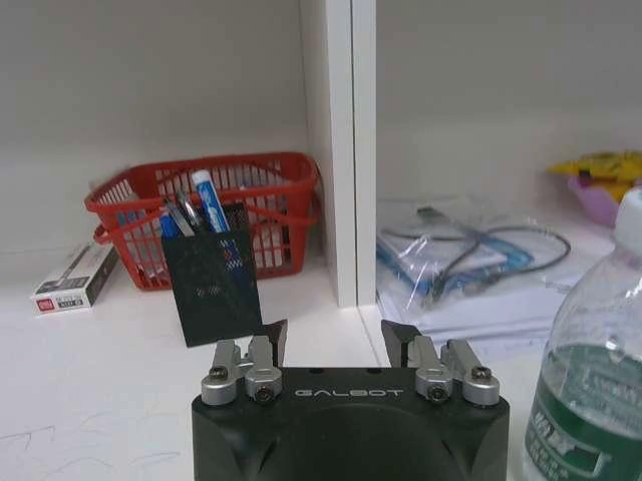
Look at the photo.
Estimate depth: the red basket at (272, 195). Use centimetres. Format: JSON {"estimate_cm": 41.2}
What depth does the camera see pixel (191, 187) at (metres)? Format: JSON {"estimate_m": 0.556}
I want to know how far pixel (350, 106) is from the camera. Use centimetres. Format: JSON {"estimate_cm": 32.1}
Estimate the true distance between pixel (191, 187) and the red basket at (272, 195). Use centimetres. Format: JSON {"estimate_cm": 19.6}
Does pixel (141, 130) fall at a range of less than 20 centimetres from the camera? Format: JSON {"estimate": false}
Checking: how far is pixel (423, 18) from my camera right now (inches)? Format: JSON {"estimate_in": 20.2}
